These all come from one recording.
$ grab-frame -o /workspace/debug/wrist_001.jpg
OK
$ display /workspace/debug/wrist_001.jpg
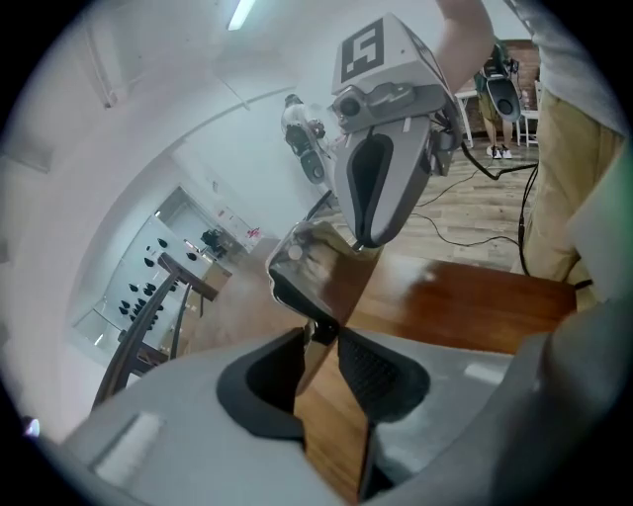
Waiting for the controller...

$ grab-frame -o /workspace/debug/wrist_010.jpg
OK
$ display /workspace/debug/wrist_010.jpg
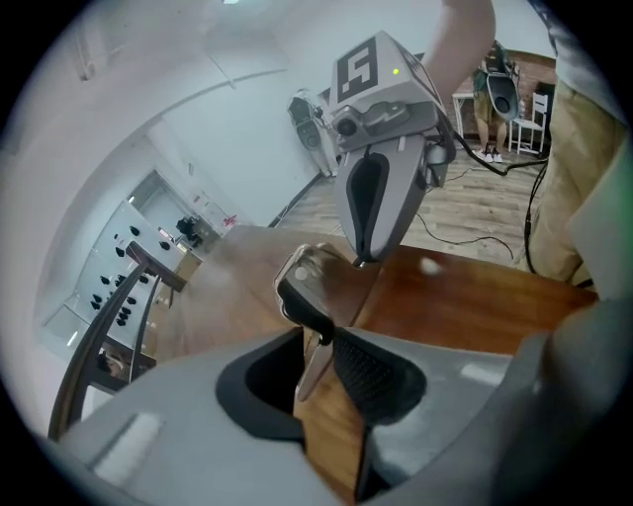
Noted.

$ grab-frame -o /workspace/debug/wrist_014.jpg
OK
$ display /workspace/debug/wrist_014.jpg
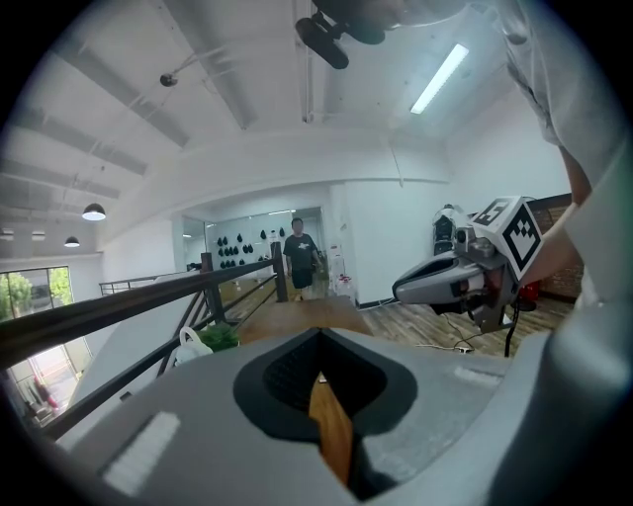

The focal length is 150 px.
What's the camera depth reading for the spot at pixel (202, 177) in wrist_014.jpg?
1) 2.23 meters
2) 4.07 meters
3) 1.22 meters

1)

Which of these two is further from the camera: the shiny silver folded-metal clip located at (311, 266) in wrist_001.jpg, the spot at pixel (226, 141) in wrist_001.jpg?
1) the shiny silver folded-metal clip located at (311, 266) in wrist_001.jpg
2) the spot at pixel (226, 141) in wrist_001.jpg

2)

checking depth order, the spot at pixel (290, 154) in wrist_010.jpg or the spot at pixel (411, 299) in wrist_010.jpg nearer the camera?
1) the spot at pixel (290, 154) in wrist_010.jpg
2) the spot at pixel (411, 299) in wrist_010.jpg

2)

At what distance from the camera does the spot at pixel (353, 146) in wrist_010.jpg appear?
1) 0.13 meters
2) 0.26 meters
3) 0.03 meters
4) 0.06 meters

1)

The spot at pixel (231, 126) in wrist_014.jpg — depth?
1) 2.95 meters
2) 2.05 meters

2)

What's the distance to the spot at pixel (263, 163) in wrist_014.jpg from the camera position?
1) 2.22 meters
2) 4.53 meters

1)

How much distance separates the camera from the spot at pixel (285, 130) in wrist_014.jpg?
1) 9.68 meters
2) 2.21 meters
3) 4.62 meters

2)

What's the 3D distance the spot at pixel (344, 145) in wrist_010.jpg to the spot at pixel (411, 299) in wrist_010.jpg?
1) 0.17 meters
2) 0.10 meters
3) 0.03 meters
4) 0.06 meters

1)

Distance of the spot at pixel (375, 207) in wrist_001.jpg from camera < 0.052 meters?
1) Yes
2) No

2)

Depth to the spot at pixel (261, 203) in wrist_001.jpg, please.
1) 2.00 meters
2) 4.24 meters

1)

